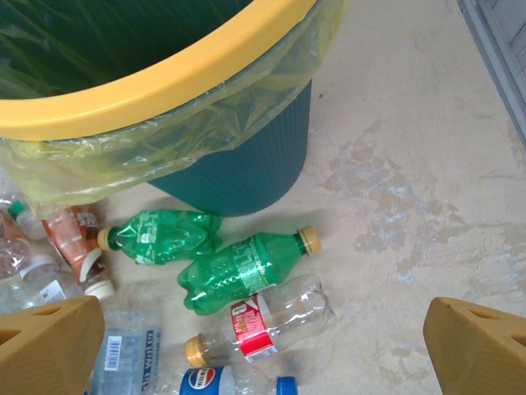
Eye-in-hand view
To drag a cursor across this photo from the white cap at pixel (37,261) to the bottle at pixel (258,262), which way would you move the mouse, right or left?
=> right
To slide the white cap at pixel (37,261) away from the bottle at pixel (258,262), which way do I push it, left or right, from the camera's view?
=> left
